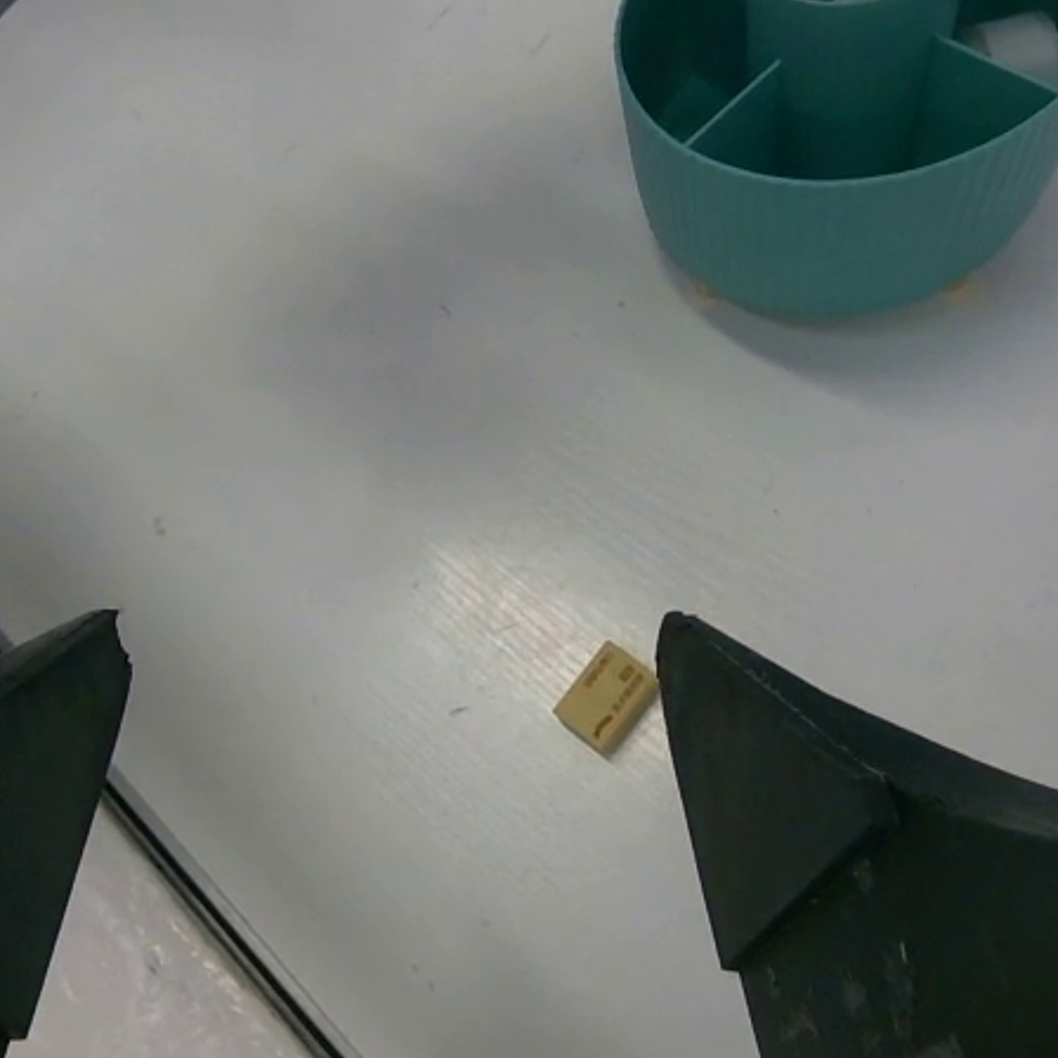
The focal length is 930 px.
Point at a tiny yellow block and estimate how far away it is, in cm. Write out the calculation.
Pixel: (605, 695)
Edge pixels: (579, 736), (638, 659)
Apparent size = √((638 - 579)² + (736 - 659)²) = 97 px
Real size ≈ 3.3 cm
Distance = focal length · real size / apparent size = 930 · 3.3 / 97 = 31.6 cm
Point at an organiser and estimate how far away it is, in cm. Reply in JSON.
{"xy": [853, 218], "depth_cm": 27.8}
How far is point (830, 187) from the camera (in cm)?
26.9
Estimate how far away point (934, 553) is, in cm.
31.0
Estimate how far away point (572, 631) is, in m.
0.34
